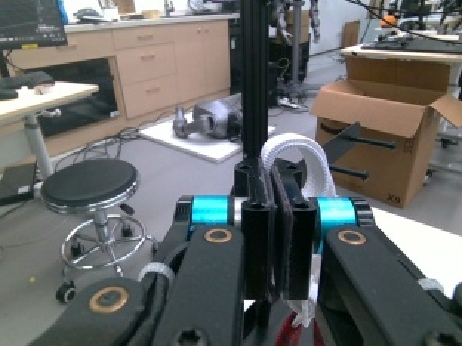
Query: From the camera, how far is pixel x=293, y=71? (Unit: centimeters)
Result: 351.3 cm
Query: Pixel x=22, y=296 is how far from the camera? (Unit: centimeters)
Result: 118.8 cm
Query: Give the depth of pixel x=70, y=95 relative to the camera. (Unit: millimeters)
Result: 1282 mm
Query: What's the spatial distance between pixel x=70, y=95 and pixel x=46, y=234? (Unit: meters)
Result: 0.679 m
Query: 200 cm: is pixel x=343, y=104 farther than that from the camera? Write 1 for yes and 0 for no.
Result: 0
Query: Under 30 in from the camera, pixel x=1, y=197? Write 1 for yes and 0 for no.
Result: 0
